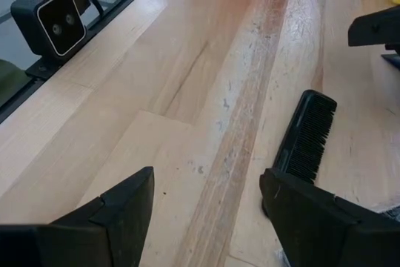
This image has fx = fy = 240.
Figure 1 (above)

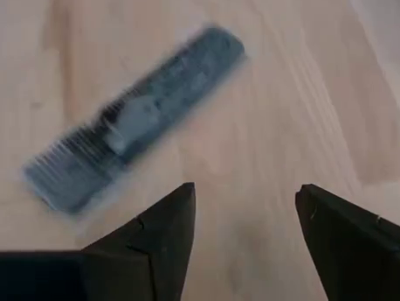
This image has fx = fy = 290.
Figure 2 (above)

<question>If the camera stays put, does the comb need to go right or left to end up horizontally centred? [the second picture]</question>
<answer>Right</answer>
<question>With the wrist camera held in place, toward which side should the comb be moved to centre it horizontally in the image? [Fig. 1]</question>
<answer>Left</answer>
